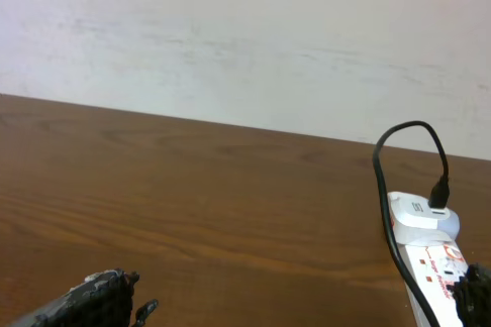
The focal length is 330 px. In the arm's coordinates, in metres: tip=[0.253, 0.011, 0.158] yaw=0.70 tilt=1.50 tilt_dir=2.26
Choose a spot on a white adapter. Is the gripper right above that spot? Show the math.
White adapter: at (425, 226)
Spot straight below the gripper: below the image
Offset right in the image ≈ 0.148 m
Offset up in the image ≈ 0.204 m
Image right, in the arm's axes = (cos(yaw), sin(yaw)) = (cos(0.70), sin(0.70)) = (0.765, 0.644)
Image up, in the arm's axes = (-sin(yaw), cos(yaw)) = (-0.644, 0.765)
Move = offset right * image right + offset up * image up = 0.148 * (0.765, 0.644) + 0.204 * (-0.644, 0.765) = (-0.018, 0.251) m
New position = tip + move = (0.253, 0.011) + (-0.018, 0.251) = (0.235, 0.262) m
Length of the move = sqrt((-0.018)^2 + 0.251^2) = 0.252 m
Lined up (within 0.02 m)? 0.252 >= 0.02, so no
